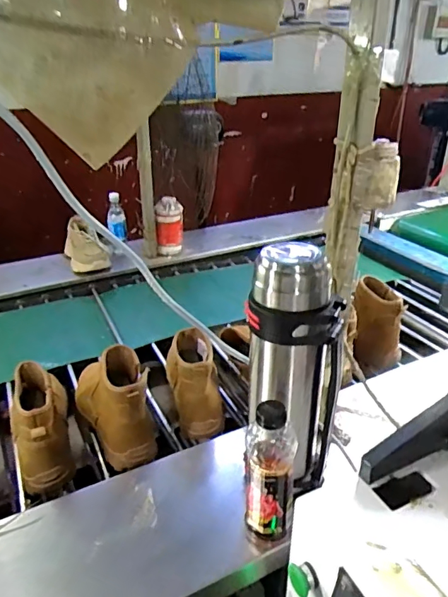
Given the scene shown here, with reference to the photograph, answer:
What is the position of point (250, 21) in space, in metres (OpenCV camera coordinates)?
(0.029, -0.305, 0.518)

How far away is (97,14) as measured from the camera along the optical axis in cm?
43.8

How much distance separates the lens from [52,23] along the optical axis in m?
0.423

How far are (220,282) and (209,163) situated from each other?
47.3cm

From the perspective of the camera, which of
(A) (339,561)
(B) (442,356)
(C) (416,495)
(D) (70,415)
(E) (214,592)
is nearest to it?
(A) (339,561)

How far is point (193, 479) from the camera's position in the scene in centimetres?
77.8

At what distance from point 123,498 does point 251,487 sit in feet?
0.720

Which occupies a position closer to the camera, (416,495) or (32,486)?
(416,495)

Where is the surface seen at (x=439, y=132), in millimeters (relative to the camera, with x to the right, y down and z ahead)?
(1181, -908, 2581)

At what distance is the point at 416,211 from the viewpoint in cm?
201.9

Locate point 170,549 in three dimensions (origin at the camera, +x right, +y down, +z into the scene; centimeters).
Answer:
(-7.6, 35.3, 66.2)

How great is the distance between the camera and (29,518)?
2.323 feet

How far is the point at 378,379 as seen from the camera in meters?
1.013

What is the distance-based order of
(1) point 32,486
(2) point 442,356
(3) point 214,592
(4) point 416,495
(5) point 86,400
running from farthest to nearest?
(2) point 442,356 > (5) point 86,400 > (1) point 32,486 > (3) point 214,592 > (4) point 416,495

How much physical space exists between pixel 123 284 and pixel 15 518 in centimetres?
82.7

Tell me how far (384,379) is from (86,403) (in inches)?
24.40

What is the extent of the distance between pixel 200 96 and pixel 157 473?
1.436m

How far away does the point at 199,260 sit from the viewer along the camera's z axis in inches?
63.47

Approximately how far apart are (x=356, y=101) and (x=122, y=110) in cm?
32.9

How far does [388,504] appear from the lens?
566mm

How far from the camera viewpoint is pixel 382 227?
1931 mm

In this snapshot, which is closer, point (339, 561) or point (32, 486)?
point (339, 561)

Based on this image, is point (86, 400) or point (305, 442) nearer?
point (305, 442)
